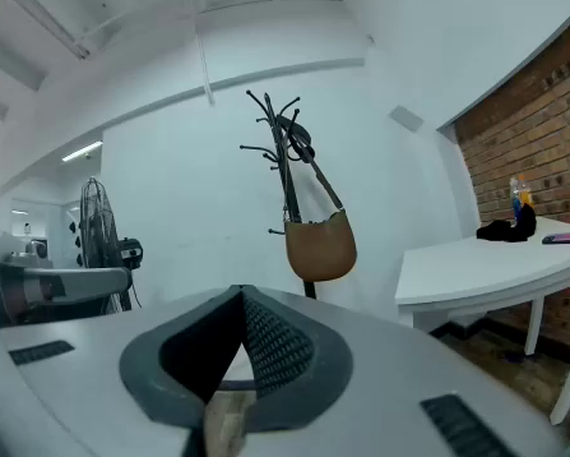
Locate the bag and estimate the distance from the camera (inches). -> [323, 247], 29 inches
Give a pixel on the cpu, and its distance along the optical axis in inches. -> I can't find the cpu in this picture.
